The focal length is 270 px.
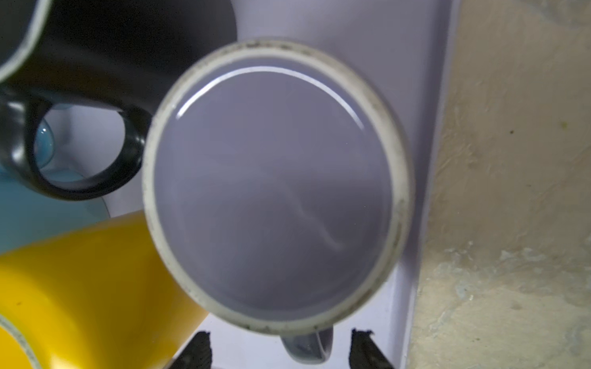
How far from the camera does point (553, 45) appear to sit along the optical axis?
0.419 feet

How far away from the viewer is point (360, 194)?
0.067 metres

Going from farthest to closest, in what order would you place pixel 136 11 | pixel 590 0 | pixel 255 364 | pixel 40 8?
pixel 255 364 → pixel 590 0 → pixel 136 11 → pixel 40 8

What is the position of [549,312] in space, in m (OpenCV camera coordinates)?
(0.129, 0.062, 0.141)

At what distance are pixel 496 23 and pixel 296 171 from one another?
0.418 feet

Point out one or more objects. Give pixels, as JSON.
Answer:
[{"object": "lavender-grey mug", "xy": [275, 186]}]

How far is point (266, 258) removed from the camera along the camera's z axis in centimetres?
7.4

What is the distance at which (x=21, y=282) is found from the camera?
86 mm

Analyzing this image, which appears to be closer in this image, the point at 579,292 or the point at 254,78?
the point at 254,78

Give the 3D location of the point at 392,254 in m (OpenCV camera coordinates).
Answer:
(0.024, 0.016, 0.067)

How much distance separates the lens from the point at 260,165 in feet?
0.231

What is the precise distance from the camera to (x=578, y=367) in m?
0.142

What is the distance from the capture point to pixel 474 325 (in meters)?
0.149

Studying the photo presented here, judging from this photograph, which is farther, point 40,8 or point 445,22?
point 445,22

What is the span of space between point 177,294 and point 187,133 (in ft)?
0.287

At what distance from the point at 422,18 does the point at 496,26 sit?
33 millimetres

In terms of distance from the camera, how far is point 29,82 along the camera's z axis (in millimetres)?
78

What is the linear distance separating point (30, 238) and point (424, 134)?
0.717 ft
